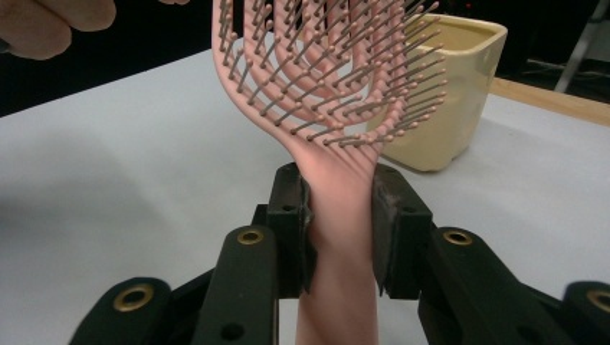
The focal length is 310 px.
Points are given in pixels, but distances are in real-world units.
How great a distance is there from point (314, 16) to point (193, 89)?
1.308 feet

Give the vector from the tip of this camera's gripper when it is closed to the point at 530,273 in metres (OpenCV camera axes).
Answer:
(0.135, 0.059, 0.086)

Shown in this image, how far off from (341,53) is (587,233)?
0.244 m

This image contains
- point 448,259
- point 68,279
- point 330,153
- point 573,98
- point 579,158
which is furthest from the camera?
point 573,98

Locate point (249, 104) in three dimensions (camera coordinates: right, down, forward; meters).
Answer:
(-0.015, -0.018, 0.084)

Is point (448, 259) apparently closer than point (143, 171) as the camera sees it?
Yes

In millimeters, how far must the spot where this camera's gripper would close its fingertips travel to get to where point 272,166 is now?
192

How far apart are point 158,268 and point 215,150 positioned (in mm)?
140

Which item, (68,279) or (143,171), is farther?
(143,171)

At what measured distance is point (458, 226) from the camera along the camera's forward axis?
0.757 feet

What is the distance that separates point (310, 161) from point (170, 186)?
0.783 feet

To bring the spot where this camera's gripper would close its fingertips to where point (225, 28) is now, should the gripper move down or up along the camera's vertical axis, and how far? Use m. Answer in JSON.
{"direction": "up", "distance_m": 0.045}

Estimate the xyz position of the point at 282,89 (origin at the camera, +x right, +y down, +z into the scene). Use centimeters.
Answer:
(-0.5, -2.1, 7.9)

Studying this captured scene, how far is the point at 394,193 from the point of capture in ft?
0.264

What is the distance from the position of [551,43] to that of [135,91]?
5.758ft

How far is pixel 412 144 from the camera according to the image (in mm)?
259

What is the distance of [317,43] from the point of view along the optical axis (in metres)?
0.084

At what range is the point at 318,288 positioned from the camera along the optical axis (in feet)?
0.292

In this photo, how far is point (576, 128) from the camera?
313 mm

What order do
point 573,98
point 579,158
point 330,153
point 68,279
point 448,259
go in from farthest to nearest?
point 573,98 > point 579,158 > point 68,279 > point 330,153 > point 448,259

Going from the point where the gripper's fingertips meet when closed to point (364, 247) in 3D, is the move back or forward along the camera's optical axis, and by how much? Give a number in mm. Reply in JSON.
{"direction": "back", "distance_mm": 23}

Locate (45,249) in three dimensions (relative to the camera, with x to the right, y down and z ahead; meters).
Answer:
(-0.201, 0.060, 0.241)

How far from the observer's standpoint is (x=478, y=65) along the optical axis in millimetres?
214

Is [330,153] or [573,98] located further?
[573,98]

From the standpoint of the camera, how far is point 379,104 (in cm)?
8.3

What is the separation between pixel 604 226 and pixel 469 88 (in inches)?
5.41

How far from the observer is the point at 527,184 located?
0.258 metres
